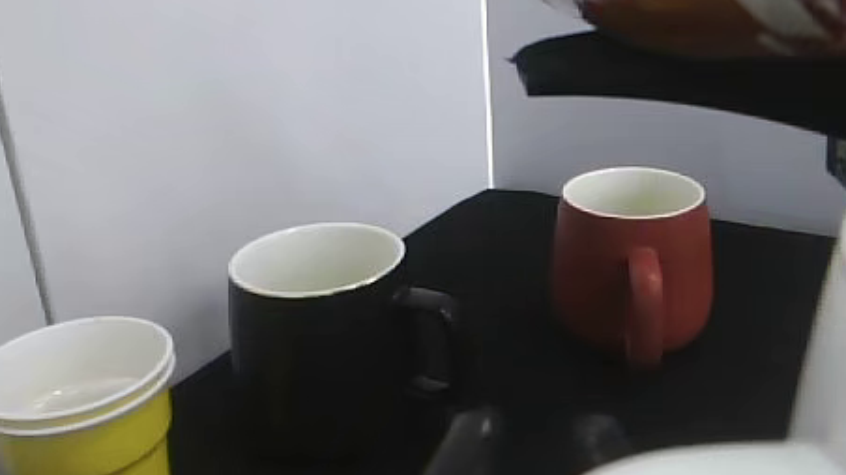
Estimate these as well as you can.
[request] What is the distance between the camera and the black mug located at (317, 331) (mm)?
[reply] It's roughly 394 mm from the lens.
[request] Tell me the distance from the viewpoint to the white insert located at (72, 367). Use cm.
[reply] That's 37.0 cm.
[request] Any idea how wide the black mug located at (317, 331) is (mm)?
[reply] Around 103 mm across.
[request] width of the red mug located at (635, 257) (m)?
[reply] About 0.085 m across.
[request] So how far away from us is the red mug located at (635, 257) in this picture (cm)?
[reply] Its depth is about 46.0 cm.
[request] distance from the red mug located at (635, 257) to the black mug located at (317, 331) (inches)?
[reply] approx 6.4 in
